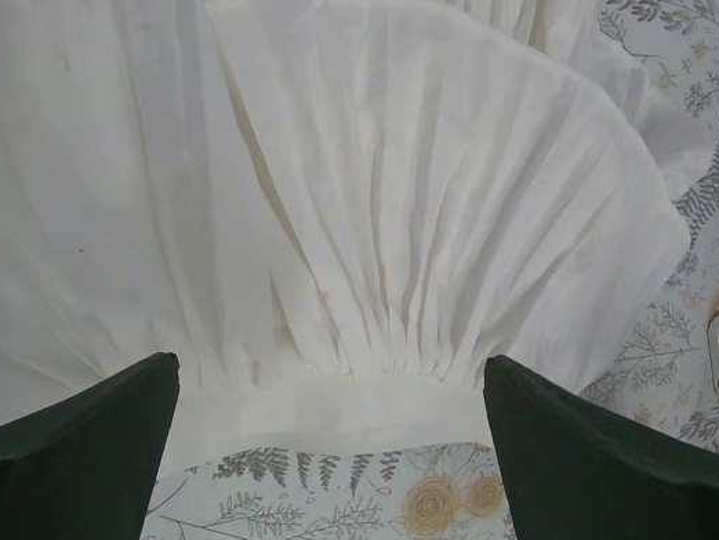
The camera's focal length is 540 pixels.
the spot at x=536, y=419 range from camera (inches):
4
measured depth of the spot at x=3, y=434 (inches):
3
farther of the spot at x=592, y=37 and the spot at x=7, y=94:
spot at x=592, y=37
distant one of the spot at x=40, y=415, the spot at x=369, y=111:
spot at x=369, y=111
the spot at x=331, y=10 distance from viewpoint (inches):
10
line length the spot at x=40, y=415 to the spot at x=536, y=419 (inches):
4
